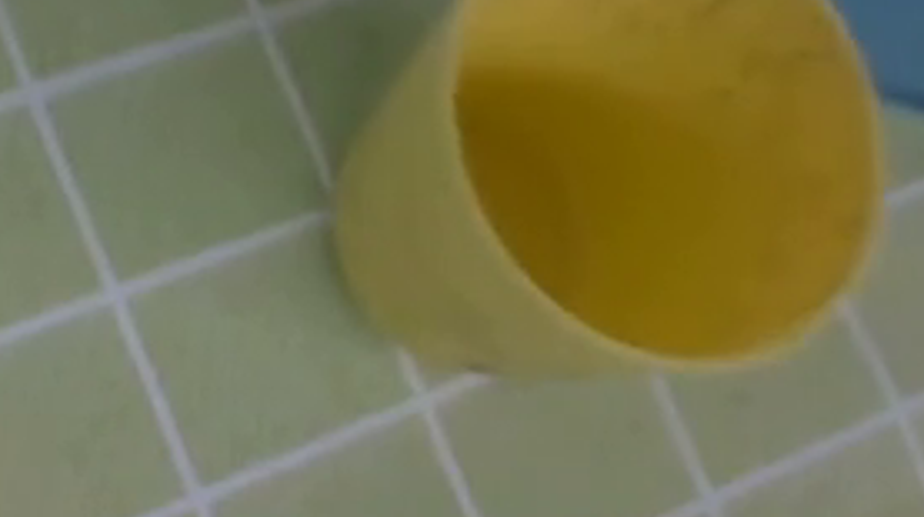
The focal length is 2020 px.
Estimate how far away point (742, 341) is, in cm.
34.6
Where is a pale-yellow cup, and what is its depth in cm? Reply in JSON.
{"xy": [615, 171], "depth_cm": 39.2}
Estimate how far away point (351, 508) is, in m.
0.380
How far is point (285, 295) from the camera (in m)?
0.387
